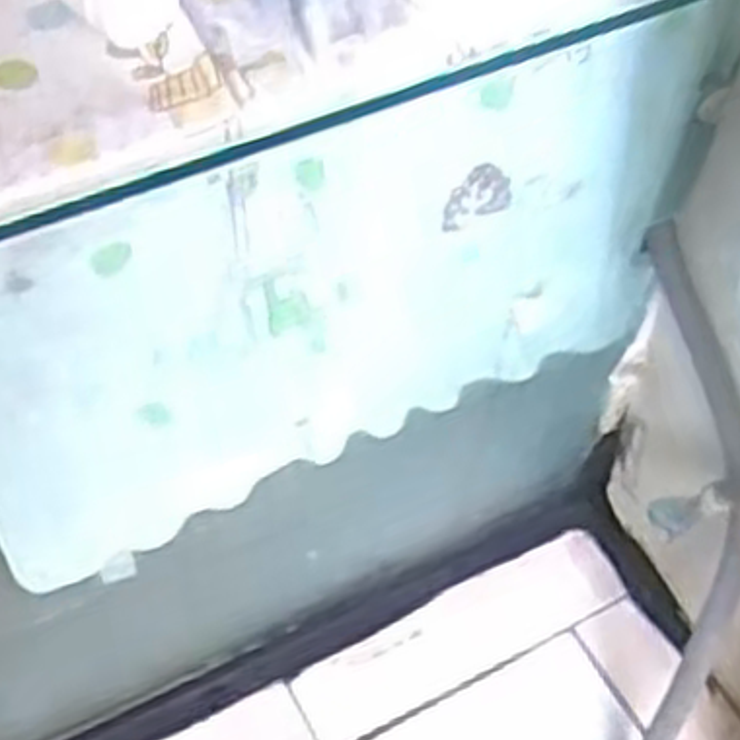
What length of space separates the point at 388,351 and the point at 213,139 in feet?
1.008

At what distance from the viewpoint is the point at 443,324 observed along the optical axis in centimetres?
102.0

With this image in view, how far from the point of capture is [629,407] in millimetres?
1258

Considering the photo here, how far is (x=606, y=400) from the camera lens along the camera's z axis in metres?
1.230

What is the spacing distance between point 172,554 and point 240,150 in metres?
0.551

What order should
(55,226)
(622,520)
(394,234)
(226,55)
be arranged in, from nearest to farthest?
1. (55,226)
2. (226,55)
3. (394,234)
4. (622,520)

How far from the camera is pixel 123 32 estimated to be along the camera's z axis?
802 mm

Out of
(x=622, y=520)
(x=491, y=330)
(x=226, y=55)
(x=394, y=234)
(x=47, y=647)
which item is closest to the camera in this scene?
(x=226, y=55)

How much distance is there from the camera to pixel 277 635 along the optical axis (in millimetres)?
1282

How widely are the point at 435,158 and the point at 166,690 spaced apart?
613mm

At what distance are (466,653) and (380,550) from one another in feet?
0.498

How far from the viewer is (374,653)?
1.311m

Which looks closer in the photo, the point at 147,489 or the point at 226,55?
the point at 226,55

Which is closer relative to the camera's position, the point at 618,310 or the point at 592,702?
the point at 618,310

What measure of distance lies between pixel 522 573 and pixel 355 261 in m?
0.559

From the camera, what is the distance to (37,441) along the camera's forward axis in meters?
0.879

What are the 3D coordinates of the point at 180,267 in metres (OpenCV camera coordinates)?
(-0.114, -0.061, 0.818)

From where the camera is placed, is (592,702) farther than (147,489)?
Yes

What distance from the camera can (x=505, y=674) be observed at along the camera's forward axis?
4.281 feet

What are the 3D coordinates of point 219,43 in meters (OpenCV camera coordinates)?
(-0.089, -0.193, 0.802)

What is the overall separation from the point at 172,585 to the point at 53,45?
559 millimetres

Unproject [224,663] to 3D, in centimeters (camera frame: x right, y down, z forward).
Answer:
(-13.2, 26.5, 126.1)

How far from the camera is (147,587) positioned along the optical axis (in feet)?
3.966
